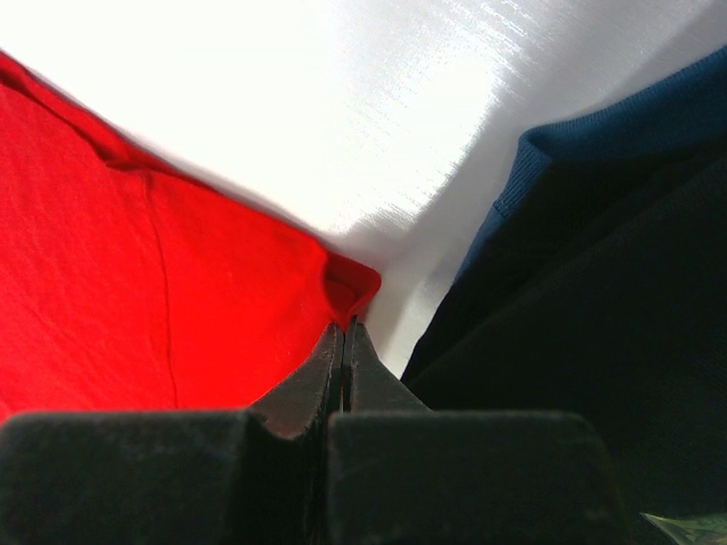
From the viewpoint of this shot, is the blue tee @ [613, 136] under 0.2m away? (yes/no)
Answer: yes
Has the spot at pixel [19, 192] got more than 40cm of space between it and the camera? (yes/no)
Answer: no
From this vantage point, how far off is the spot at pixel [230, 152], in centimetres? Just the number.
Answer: 16.1
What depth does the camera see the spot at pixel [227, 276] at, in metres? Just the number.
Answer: 0.197
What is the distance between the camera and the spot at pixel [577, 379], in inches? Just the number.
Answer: 3.9
